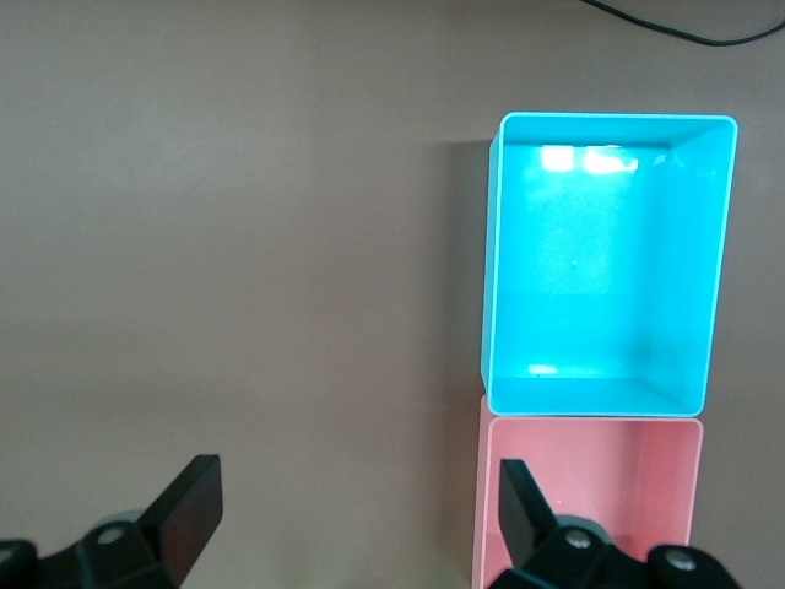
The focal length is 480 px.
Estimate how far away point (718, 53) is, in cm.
55.8
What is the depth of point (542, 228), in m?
0.592
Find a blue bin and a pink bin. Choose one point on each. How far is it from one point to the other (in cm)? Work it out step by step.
Blue bin: at (608, 203), depth ≈ 58.7 cm
Pink bin: at (622, 473), depth ≈ 63.8 cm
Gap across the image ≈ 35.8 cm
Depth gap = 63.8 - 58.7 = 5.1 cm
Distance = √(gap across the image² + depth gap²) = √(35.8² + 5.1²) = 36.2 cm
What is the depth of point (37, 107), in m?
0.570
